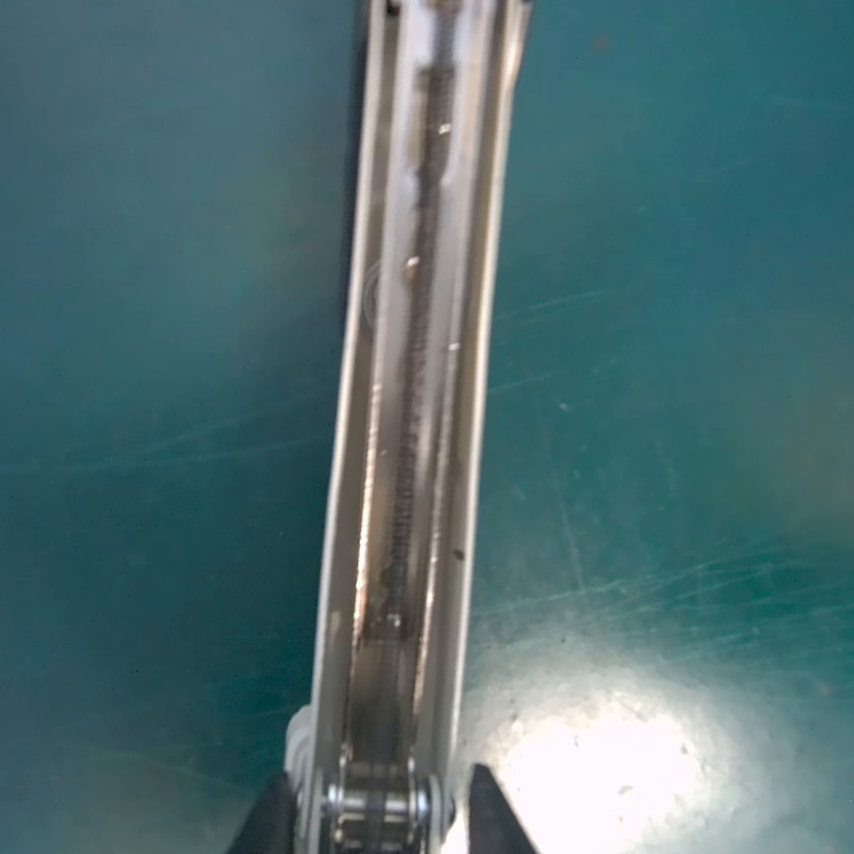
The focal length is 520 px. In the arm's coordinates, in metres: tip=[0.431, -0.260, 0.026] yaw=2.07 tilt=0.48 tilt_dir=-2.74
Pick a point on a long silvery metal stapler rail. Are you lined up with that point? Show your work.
Long silvery metal stapler rail: pixel (348, 821)
Where the gripper would land: (373, 777)
Error right in the image: about -0.004 m
Error up in the image: about 0.000 m
Image right, in the arm's axes = (cos(yaw), sin(yaw)) = (cos(2.07), sin(2.07)) = (-0.479, 0.878)
Image up, in the arm's axes = (-sin(yaw), cos(yaw)) = (-0.878, -0.479)
Move = error right * image right + error up * image up = -0.004 * (-0.479, 0.878) + 0.000 * (-0.878, -0.479) = (0.002, -0.004) m
Target = tip + move = (0.431, -0.260) + (0.002, -0.004) = (0.433, -0.264) m
Length of the move = sqrt(0.002^2 + (-0.004)^2) = 0.004 m
Lined up (within 0.02 m)? 0.004 < 0.02, so yes
